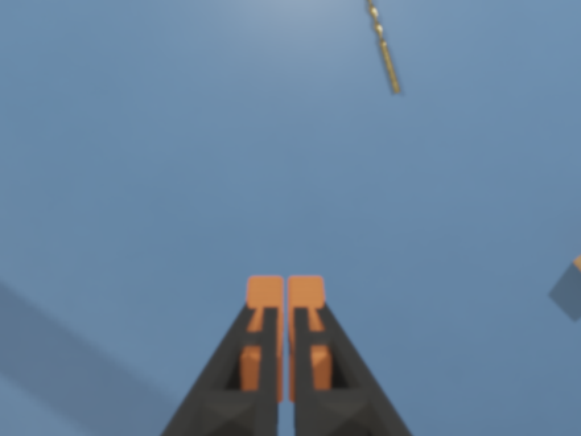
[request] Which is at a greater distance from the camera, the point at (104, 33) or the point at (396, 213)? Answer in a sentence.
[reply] Of the point at (104, 33) and the point at (396, 213), the one farther from the camera is the point at (396, 213).
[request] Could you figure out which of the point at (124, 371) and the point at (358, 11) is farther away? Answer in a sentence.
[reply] When the point at (124, 371) and the point at (358, 11) are compared by camera distance, the farther is the point at (124, 371).
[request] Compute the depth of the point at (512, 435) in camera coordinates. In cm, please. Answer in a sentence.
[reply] The image puts the point at (512, 435) at a depth of 46.9 cm.
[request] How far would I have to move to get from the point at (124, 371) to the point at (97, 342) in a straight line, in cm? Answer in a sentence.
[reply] The point at (124, 371) and the point at (97, 342) sit about 2.9 cm from each other.
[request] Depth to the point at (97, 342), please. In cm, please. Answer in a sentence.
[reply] The point at (97, 342) is at a depth of 41.9 cm.
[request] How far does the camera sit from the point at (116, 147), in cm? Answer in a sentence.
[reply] The point at (116, 147) lies at roughly 36.2 cm from the camera.
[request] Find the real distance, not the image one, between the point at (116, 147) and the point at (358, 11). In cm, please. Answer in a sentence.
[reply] The straight-line distance between the point at (116, 147) and the point at (358, 11) is 15.4 cm.
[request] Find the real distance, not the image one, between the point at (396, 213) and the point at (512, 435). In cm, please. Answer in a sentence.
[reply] The 3D distance between the point at (396, 213) and the point at (512, 435) comes to 21.2 cm.
